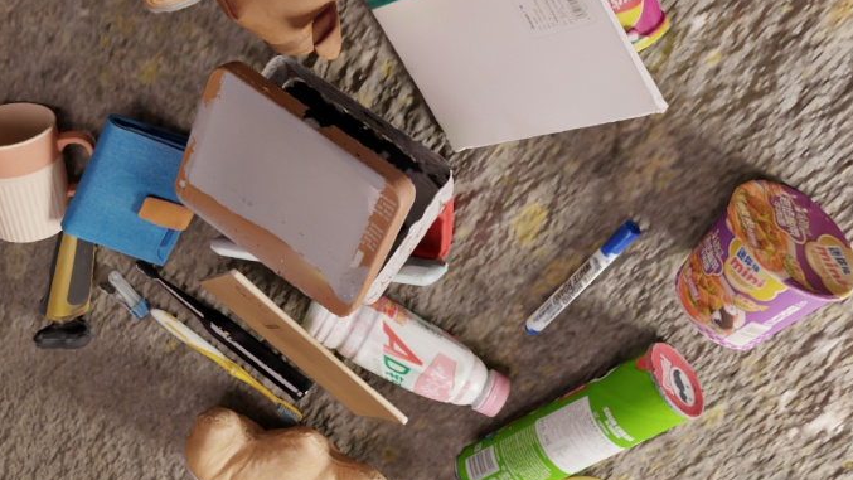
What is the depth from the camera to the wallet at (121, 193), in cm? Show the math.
Opposite edges: (155, 126), (114, 250)
Actual size across the line of sight ≈ 11.8 cm
Apparent size = √((155 - 114)² + (250 - 126)²) = 131 px
Focal length ≈ 1160 px
Depth = focal length × actual size / apparent size = 1160 × 11.8 / 131 = 104.5 cm
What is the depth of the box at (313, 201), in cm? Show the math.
Opposite edges: (203, 91), (423, 238)
Actual size across the line of sight ≈ 20.1 cm
Apparent size = √((423 - 203)² + (238 - 91)²) = 265 px
Depth = focal length × actual size / apparent size = 1160 × 20.1 / 265 = 88.0 cm
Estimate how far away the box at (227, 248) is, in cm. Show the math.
Opposite edges: (211, 250), (455, 207)
Actual size across the line of sight ≈ 21.2 cm
Apparent size = √((455 - 211)² + (250 - 207)²) = 248 px
Depth = focal length × actual size / apparent size = 1160 × 21.2 / 248 = 99.2 cm
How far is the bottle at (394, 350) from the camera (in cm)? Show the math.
Opposite edges: (312, 302), (507, 400)
Actual size across the line of sight ≈ 19.9 cm
Apparent size = √((507 - 312)² + (400 - 302)²) = 218 px
Depth = focal length × actual size / apparent size = 1160 × 19.9 / 218 = 105.9 cm
